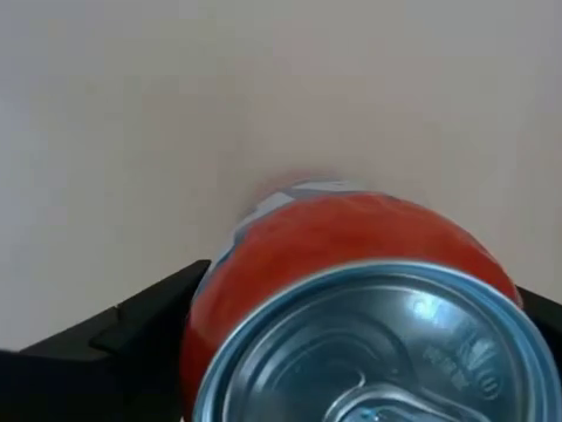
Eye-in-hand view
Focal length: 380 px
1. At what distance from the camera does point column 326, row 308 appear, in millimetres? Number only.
64
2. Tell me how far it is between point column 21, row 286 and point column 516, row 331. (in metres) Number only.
0.153
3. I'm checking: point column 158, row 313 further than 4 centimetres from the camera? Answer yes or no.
yes
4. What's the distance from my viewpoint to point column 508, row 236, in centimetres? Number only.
14.7
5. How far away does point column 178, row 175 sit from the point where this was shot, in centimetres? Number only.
13.8
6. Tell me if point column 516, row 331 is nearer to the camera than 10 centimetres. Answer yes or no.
yes
